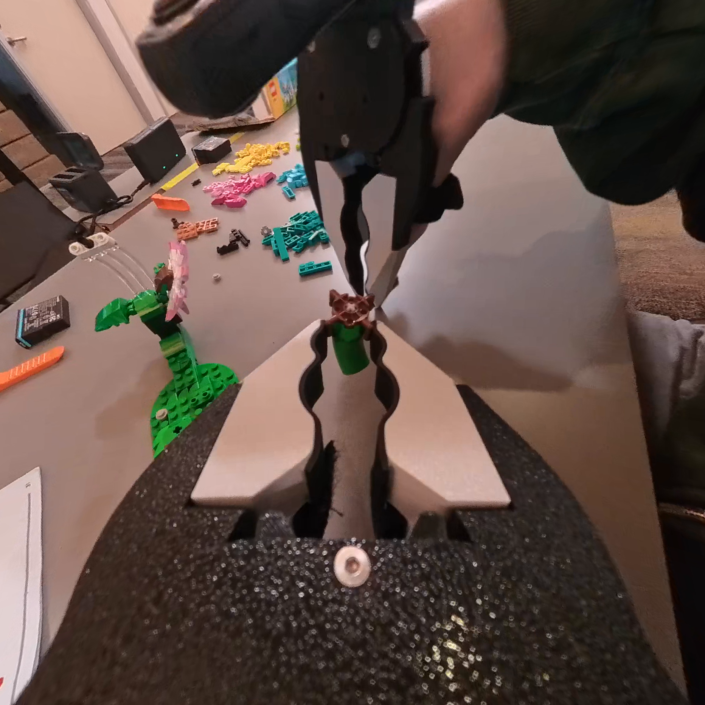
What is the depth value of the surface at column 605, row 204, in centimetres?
28.2 cm
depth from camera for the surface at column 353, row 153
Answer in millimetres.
190 mm
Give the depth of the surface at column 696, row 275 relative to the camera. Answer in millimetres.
1091 mm
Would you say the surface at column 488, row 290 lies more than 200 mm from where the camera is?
Yes
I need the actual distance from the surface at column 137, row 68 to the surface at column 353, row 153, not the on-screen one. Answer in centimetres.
502.2 cm
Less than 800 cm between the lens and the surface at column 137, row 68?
Yes
